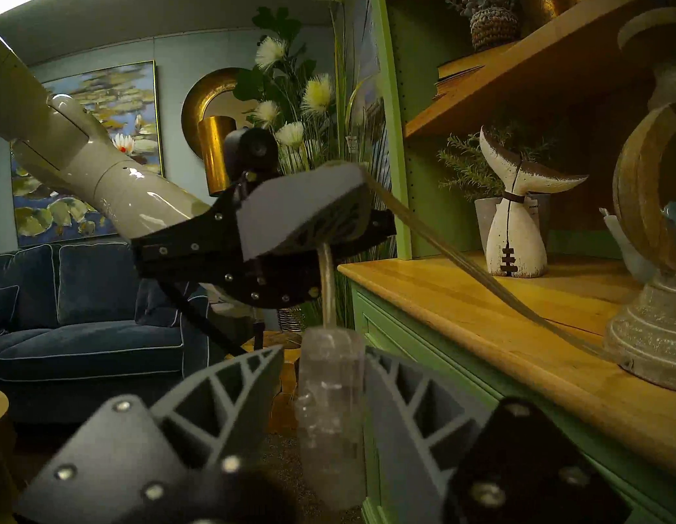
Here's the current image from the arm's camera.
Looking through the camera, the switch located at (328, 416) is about 4 in away.
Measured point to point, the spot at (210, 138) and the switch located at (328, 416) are 73 in apart.
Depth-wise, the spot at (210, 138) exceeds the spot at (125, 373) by 18 in.
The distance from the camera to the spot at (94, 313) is 62 in.
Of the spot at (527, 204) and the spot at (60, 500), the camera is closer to the spot at (60, 500).
